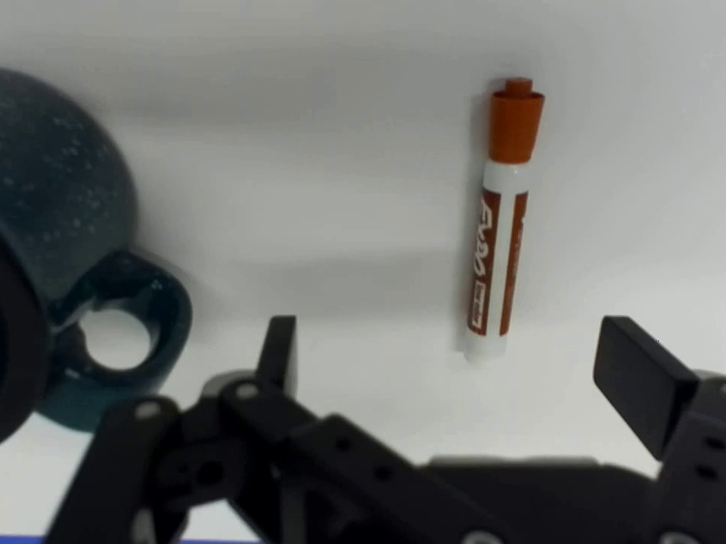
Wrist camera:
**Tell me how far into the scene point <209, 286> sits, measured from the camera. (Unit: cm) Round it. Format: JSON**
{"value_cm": 23}

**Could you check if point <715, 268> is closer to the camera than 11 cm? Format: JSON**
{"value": false}

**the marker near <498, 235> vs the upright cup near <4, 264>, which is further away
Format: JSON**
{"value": "marker"}

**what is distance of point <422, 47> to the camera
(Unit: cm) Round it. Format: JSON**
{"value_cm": 19}

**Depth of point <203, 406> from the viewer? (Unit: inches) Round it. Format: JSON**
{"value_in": 5}

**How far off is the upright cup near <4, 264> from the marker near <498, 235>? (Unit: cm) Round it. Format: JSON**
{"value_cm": 16}

